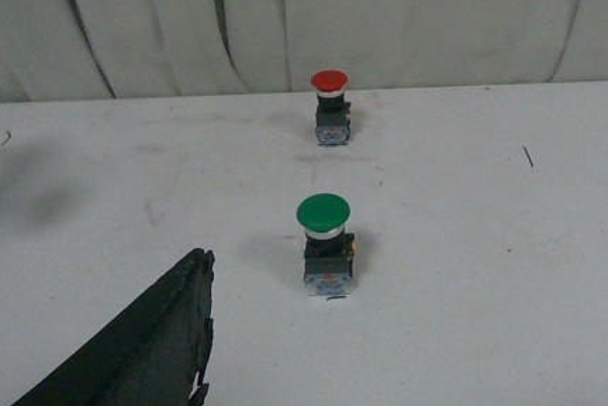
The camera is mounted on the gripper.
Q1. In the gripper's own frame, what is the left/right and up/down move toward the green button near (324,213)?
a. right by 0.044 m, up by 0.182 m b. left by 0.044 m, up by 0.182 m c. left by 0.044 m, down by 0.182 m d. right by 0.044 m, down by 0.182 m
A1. c. left by 0.044 m, down by 0.182 m

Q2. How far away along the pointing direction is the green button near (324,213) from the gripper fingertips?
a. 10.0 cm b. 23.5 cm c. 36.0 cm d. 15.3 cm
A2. b. 23.5 cm

